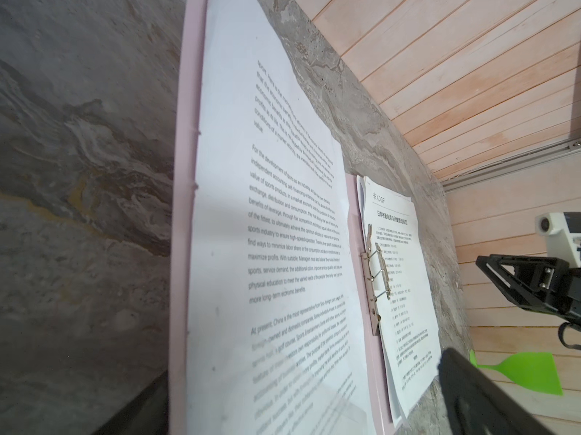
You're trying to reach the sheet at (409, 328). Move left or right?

right

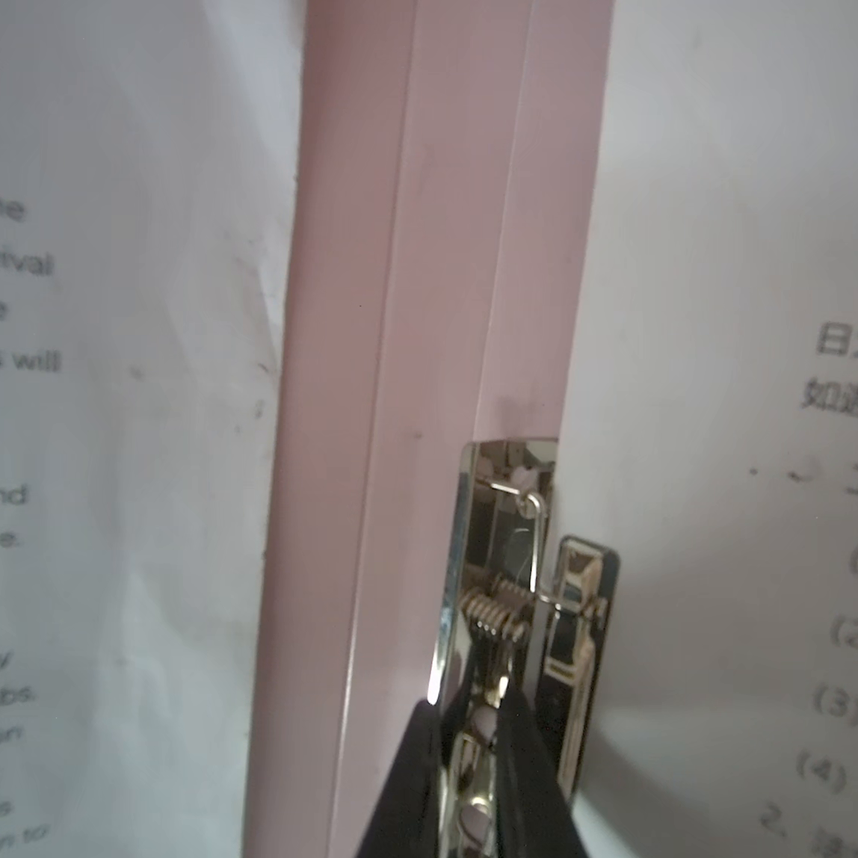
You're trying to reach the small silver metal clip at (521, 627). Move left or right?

right

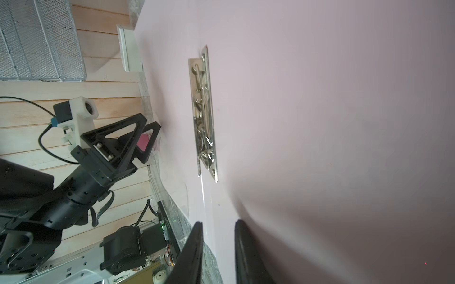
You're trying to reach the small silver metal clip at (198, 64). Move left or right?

left

